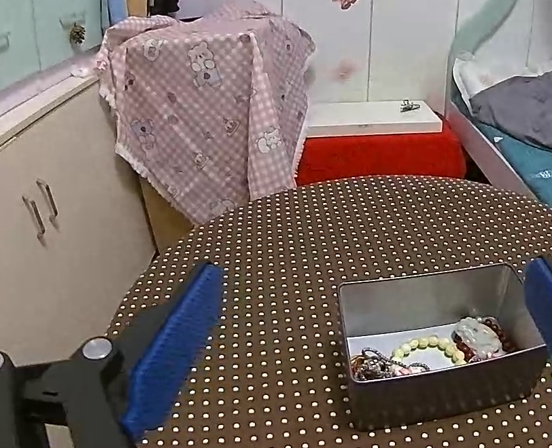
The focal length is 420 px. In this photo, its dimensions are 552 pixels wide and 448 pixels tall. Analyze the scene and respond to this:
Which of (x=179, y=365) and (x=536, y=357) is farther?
(x=536, y=357)

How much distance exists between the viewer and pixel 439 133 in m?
1.506

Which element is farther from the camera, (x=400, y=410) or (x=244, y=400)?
(x=244, y=400)

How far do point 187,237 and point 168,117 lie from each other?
2.543 ft

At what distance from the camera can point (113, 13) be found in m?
1.148

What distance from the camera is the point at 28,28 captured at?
2.722 ft

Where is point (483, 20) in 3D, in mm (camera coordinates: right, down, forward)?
(885, -886, 1513)

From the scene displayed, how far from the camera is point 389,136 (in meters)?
1.534

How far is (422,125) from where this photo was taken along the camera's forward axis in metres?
1.540

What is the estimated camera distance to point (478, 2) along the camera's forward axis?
58.70 inches

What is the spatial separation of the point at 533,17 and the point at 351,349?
1.890m

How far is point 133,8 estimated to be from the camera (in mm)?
1209

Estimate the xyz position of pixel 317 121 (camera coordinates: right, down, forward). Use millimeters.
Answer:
(164, -410, 1650)

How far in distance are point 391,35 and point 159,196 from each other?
46.14 inches

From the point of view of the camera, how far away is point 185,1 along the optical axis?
153.7 centimetres

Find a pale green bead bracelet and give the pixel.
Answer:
(428, 343)

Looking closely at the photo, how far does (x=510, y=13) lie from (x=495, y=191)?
1.514 metres

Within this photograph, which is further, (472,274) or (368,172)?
(368,172)
